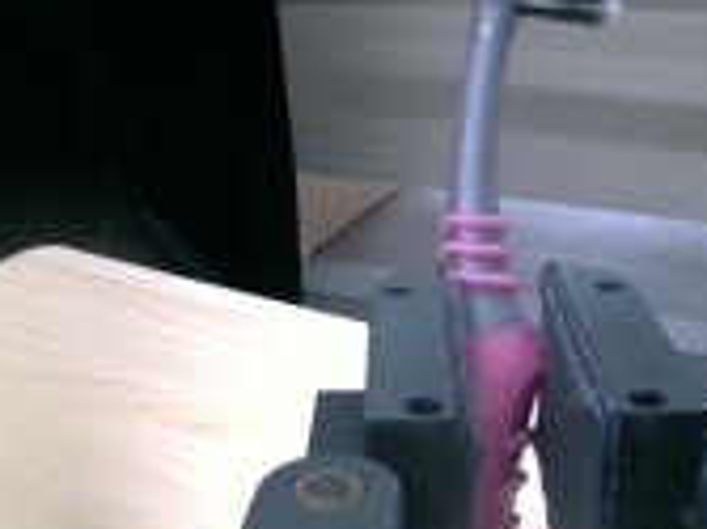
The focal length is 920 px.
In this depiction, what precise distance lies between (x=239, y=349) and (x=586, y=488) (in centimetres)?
43.7

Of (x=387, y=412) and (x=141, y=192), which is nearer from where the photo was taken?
(x=387, y=412)

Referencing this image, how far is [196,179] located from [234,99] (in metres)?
0.176

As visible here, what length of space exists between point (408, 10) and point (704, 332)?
76.2 cm

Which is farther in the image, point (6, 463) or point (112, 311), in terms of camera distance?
point (112, 311)

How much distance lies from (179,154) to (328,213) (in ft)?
2.072

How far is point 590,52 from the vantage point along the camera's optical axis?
144.3cm

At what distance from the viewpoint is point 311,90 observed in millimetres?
1784

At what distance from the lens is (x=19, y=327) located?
56.6 centimetres

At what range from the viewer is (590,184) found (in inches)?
61.34

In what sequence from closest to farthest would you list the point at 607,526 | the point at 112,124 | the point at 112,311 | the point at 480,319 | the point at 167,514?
the point at 607,526 < the point at 480,319 < the point at 167,514 < the point at 112,311 < the point at 112,124

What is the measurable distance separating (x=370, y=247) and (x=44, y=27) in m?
0.893

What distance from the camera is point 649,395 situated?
7.6 cm

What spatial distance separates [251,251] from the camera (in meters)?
1.533

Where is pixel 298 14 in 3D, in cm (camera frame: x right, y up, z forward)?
(-9.8, 45.8, 171.0)

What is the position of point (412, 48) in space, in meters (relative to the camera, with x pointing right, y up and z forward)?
(0.107, 0.377, 1.616)

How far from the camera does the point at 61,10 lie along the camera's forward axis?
139.3cm

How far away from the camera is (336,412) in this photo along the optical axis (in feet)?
0.286

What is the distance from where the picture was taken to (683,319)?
1595 mm

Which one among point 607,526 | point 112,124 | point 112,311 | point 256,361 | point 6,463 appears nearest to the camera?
point 607,526

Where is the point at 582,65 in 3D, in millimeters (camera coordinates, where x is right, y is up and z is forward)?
(368, 319, 1462)

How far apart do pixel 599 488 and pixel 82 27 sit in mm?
1449

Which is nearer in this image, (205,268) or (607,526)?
(607,526)
